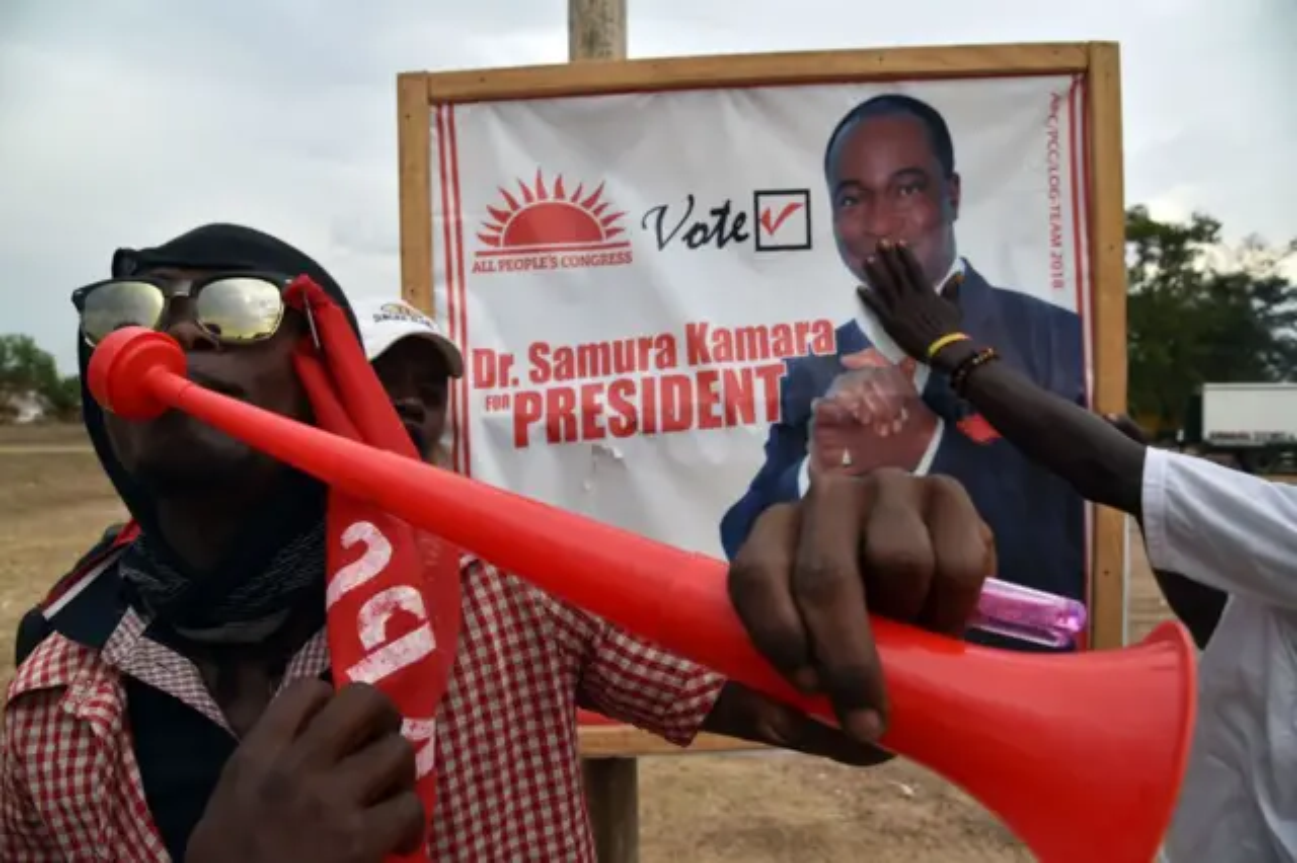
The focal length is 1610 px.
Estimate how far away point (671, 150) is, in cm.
160.5
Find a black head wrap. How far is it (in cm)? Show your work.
Position in the image: (268, 525)
Edges: (211, 225), (236, 639)
Apparent size = sqrt((236 - 211)**2 + (639 - 225)**2) = 415 px
True size ~ 28.0 cm
Distance from the camera = focal length * true size / apparent size = 1610 * 28.0 / 415 = 108.6 cm
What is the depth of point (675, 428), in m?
1.62
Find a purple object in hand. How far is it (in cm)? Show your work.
Position in the image: (1028, 614)
Edges: (977, 604), (1085, 626)
Apparent size = sqrt((1085 - 977)**2 + (626 - 604)**2) = 110 px
True size ~ 6.2 cm
Distance from the camera = focal length * true size / apparent size = 1610 * 6.2 / 110 = 90.7 cm
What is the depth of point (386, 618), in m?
0.98
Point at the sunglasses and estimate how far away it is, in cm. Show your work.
Position in the image: (207, 296)
Edges: (73, 304), (282, 304)
Apparent size = 282 - 73 = 209 px
True size ~ 14.2 cm
Distance from the camera = focal length * true size / apparent size = 1610 * 14.2 / 209 = 109.4 cm
